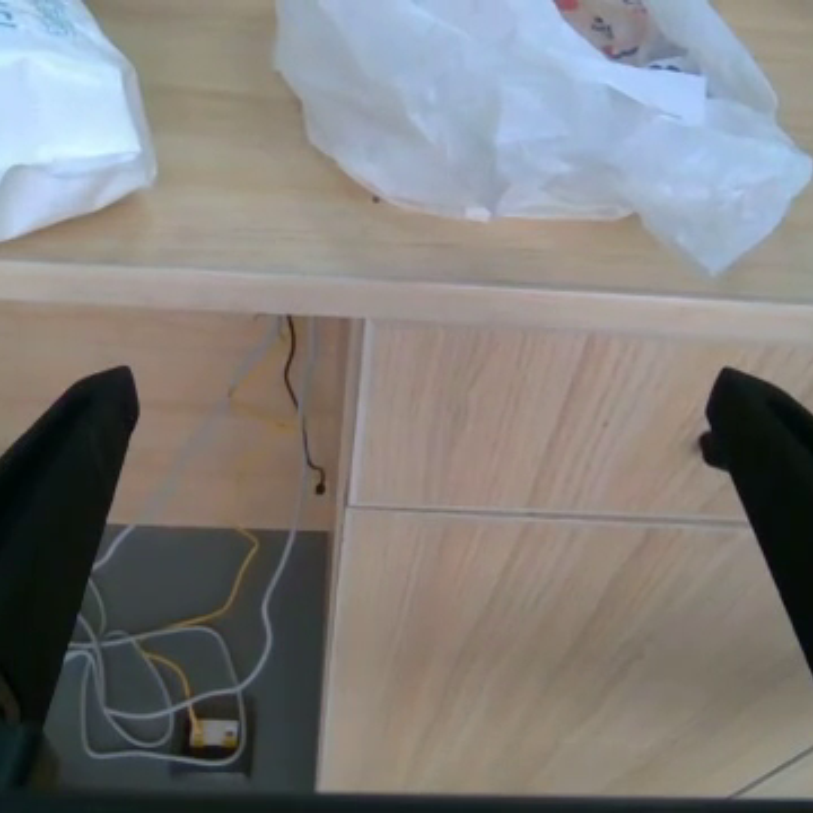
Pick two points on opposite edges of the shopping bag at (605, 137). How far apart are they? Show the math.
Physical size ≈ 19.1 cm
Endpoints: (308, 137), (789, 137)
Size in the image = 789 − 308 = 481 px
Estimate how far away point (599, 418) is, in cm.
34.6
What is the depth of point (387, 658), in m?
0.520
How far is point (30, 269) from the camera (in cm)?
26.9
